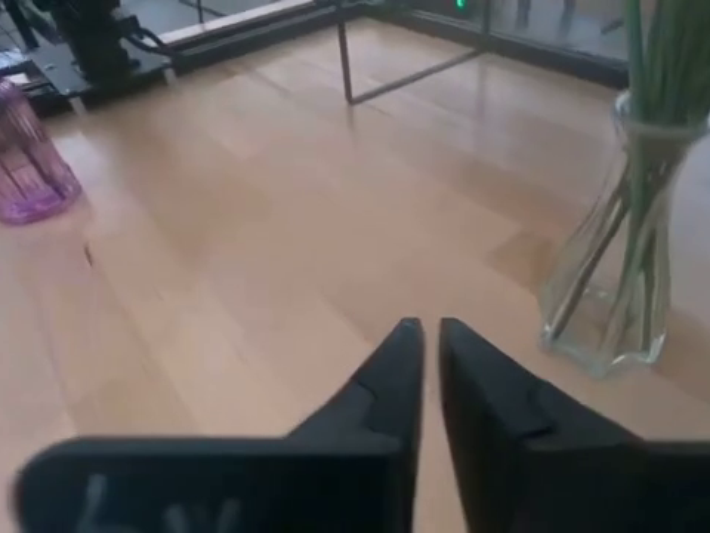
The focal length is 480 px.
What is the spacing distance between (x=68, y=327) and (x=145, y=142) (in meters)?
0.239

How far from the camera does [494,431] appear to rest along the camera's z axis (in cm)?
6.6

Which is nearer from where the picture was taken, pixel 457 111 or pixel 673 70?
pixel 673 70

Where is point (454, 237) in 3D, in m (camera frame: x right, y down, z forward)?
(0.068, -0.020, 0.322)

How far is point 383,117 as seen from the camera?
463 mm

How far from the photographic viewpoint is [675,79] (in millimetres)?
150

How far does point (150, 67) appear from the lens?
22.34 inches

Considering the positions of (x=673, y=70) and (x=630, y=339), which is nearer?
(x=673, y=70)

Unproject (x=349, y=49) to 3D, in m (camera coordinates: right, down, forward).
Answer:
(-0.006, -0.279, 0.614)

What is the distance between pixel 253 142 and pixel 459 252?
0.244m

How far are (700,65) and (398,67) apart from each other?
0.446 m

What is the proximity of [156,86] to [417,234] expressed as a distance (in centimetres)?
42.8

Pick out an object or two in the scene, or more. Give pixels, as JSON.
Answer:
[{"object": "clear glass vase", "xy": [607, 259]}]

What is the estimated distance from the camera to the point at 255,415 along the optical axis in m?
0.241

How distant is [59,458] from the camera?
3.4 cm

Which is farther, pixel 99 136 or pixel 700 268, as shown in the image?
pixel 99 136

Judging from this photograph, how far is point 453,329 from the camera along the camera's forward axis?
97mm

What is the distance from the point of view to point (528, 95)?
0.468 meters
